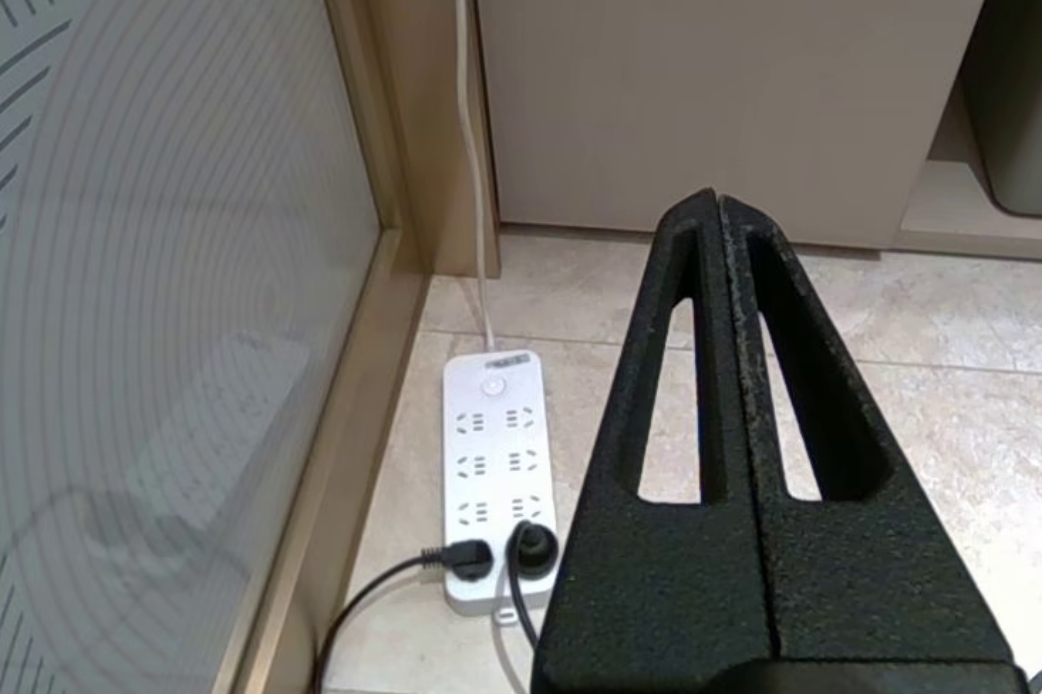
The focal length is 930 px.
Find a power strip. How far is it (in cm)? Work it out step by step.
Pixel: (495, 415)
Edge pixels: (444, 483), (552, 481)
Size in pixels = √((552 − 444)² + (483 − 481)²) = 108 px
True size ≈ 8.8 cm
Depth = focal length × true size / size in pixels = 930 × 8.8 / 108 = 75.8 cm
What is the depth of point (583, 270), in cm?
93.1
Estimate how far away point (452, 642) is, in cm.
69.9
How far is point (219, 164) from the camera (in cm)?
51.3
